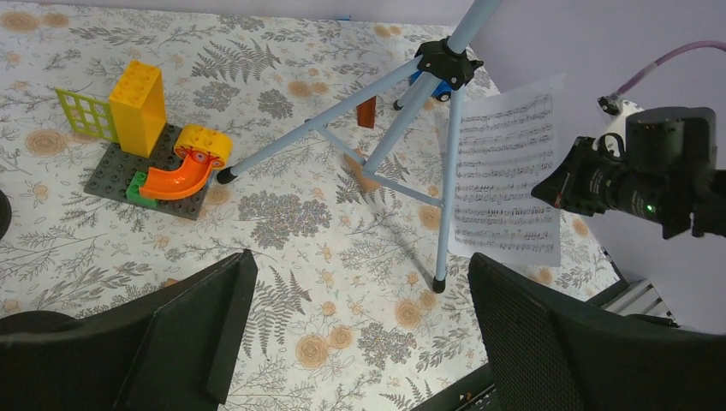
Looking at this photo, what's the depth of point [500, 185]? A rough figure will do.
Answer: 0.59 metres
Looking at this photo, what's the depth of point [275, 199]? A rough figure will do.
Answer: 0.52 metres
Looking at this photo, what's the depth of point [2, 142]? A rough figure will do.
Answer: 0.42 metres
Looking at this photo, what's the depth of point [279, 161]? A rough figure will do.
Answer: 0.56 metres
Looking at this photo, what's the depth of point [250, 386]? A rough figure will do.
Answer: 0.41 metres
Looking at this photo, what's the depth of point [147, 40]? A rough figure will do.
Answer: 0.56 metres
